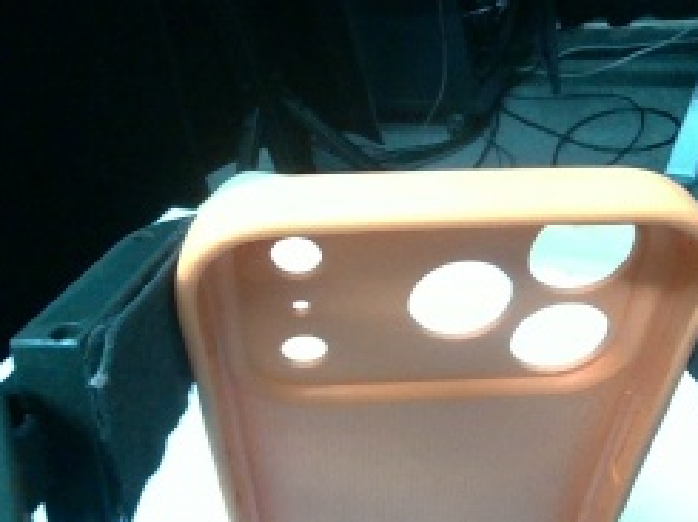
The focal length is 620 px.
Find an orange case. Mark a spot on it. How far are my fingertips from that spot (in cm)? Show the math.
Where the fingertips would meet: at (426, 267), depth ≈ 11.2 cm
Orange case: at (414, 449), depth ≈ 10.8 cm
Forward = object depth - fingertip depth = 10.8 - 11.2 = -0.4 cm
Right of the fingertips ≈ -0.2 cm
Down from the fingertips ≈ 3.1 cm
Total distance = sqrt(forward^2 + right^2 + down^2) = sqrt((-0.4)^2 + (-0.2)^2 + 3.1^2) = 3.1 cm
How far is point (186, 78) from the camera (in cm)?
142.2
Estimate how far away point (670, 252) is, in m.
0.085
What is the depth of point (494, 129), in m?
1.755
